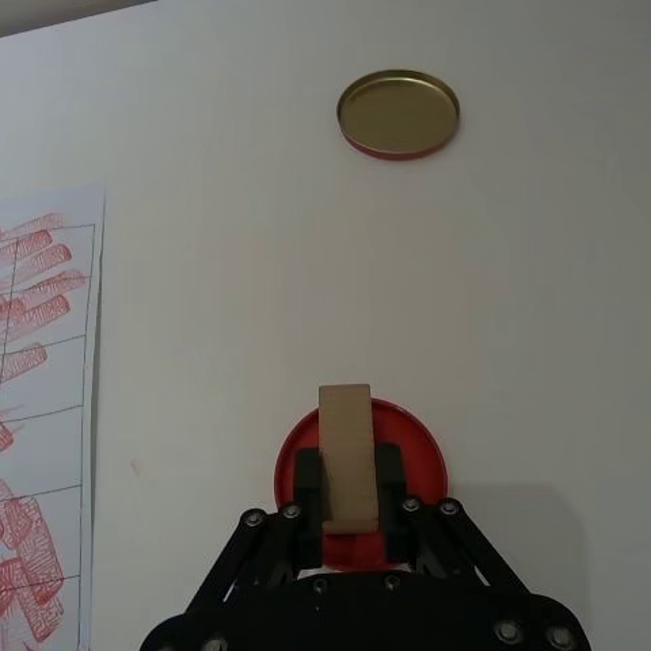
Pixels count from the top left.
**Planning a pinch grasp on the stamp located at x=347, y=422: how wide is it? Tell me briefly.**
The stamp located at x=347, y=422: about 16 millimetres.

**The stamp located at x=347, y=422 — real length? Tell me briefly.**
46 millimetres end to end.

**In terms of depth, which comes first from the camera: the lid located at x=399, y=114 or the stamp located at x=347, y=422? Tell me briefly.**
The stamp is nearer.

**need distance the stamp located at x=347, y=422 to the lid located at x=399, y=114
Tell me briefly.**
194 millimetres

